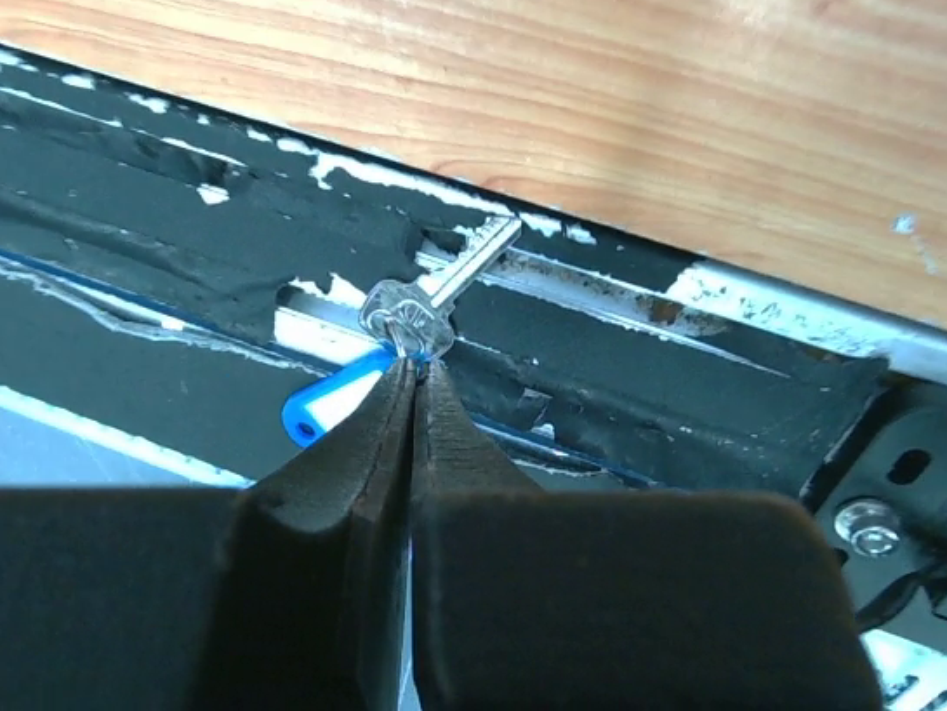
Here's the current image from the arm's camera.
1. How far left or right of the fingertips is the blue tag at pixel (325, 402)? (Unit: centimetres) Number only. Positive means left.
3
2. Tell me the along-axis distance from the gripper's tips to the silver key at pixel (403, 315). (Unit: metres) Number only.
0.02
